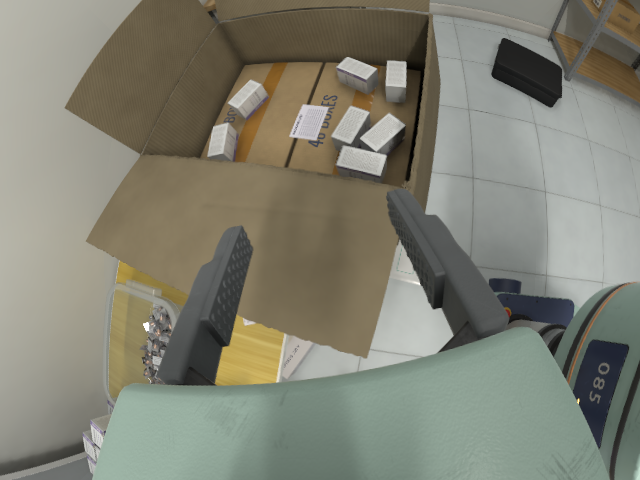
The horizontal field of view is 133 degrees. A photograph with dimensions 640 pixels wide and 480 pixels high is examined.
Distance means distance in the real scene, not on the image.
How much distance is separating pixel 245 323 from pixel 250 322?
0.011 m

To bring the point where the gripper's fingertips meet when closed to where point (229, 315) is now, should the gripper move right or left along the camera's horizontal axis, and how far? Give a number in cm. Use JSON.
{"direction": "left", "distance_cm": 3.1}

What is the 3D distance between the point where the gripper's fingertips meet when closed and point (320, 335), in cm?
18.7

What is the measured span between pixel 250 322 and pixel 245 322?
0.010 meters

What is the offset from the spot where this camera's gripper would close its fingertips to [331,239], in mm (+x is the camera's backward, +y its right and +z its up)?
(-202, 16, -10)

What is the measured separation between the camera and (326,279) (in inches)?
12.34

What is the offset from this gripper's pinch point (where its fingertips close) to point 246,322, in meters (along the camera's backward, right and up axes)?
(-0.341, -0.132, -0.161)

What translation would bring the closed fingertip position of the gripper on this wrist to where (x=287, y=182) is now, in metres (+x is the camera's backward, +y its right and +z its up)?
(-0.255, -0.045, 0.072)

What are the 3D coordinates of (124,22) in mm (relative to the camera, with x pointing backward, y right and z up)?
(-333, -398, 443)

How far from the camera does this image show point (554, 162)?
39.86 inches

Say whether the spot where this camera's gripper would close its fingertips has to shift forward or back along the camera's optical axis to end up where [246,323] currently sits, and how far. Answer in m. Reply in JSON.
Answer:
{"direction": "forward", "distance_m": 0.341}

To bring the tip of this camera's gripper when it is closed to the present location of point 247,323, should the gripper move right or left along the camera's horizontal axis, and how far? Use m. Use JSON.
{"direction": "left", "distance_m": 0.130}

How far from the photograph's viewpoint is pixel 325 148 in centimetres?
59.7

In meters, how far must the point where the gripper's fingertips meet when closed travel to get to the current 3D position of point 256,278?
0.213

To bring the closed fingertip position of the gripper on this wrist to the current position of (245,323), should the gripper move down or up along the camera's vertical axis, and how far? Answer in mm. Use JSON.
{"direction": "down", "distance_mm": 163}

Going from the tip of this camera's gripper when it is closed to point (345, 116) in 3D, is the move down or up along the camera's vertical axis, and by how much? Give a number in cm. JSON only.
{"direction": "up", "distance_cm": 24.9}

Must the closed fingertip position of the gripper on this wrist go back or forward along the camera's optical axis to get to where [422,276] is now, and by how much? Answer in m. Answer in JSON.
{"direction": "back", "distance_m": 0.047}

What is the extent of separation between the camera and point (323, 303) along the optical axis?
0.985 feet

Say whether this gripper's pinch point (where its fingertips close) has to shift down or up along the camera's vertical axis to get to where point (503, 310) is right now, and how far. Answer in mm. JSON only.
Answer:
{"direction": "down", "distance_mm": 28}
